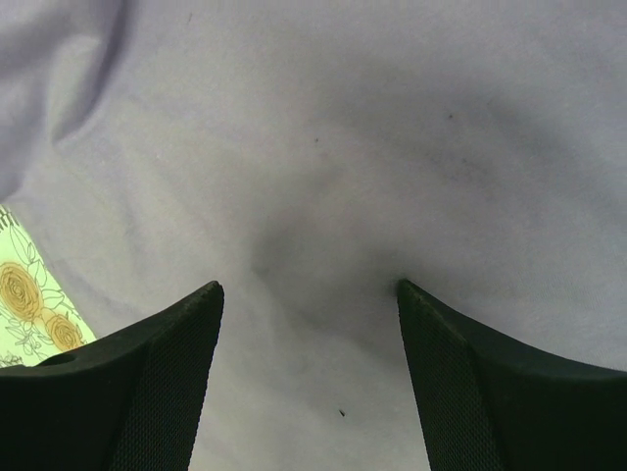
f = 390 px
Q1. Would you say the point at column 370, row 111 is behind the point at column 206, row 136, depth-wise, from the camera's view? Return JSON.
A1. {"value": false}

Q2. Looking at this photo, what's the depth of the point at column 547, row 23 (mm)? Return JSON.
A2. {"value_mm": 114}

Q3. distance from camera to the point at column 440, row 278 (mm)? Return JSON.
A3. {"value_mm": 145}

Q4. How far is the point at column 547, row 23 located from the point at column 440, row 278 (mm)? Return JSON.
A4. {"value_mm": 88}

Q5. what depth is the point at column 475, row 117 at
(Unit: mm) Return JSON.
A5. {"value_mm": 127}

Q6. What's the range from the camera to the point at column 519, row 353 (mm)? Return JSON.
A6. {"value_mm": 79}

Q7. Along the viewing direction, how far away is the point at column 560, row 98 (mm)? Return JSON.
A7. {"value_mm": 117}

